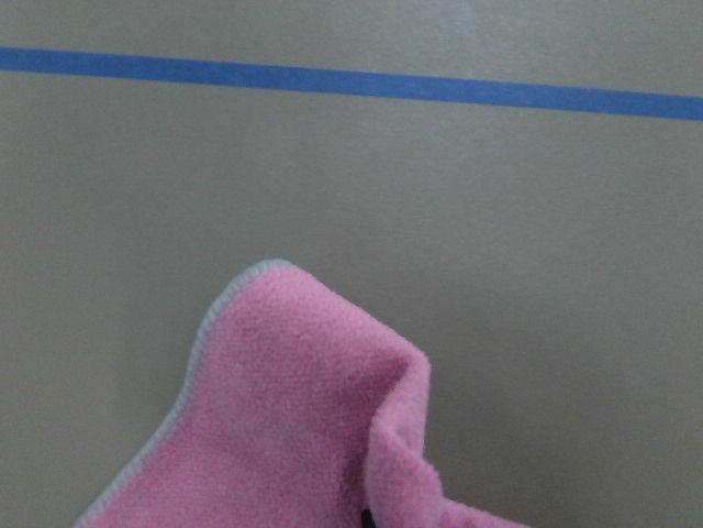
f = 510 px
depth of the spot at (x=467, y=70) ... 20.7 centimetres
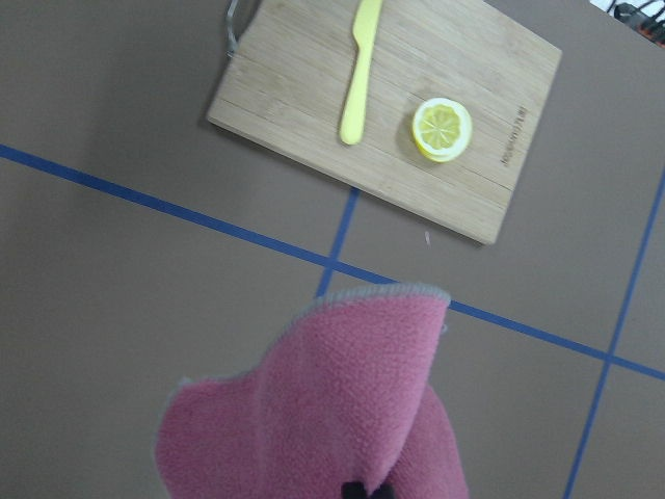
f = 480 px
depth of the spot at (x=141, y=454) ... 44.0 centimetres
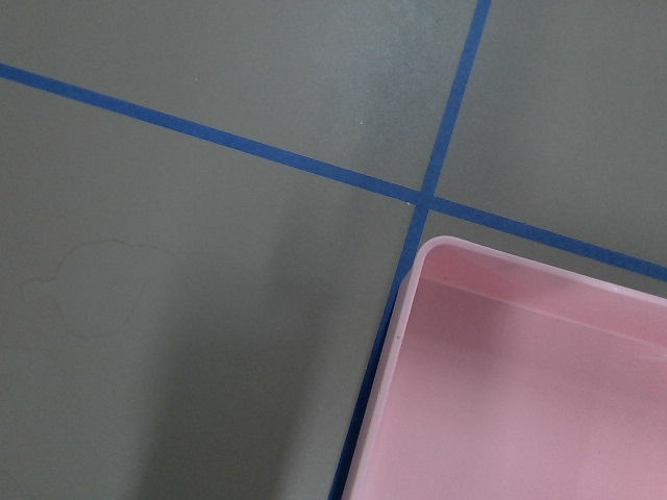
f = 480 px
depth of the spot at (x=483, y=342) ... 32.8 centimetres
